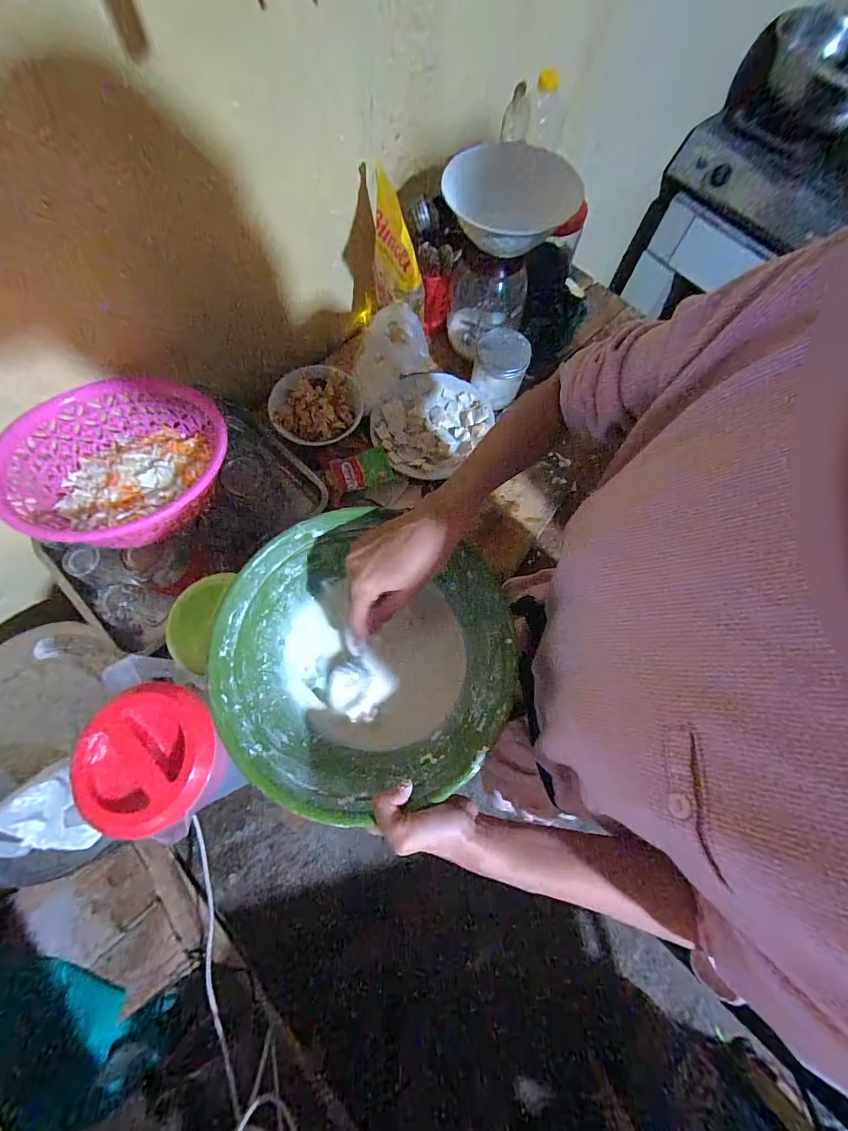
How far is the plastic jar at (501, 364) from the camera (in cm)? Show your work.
Edge pixels: (499, 327), (499, 411)
Real size ~ 15.0 cm
Size in the image = 411 - 327 = 84 px
Focal length ~ 420 px
Distance from the camera = focal length * real size / size in the image = 420 * 15.0 / 84 = 75.0 cm
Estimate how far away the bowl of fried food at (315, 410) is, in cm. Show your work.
Edge pixels: (266, 406), (362, 406)
Real size ~ 16.2 cm
Size in the image = 362 - 266 = 96 px
Distance from the camera = focal length * real size / size in the image = 420 * 16.2 / 96 = 70.9 cm
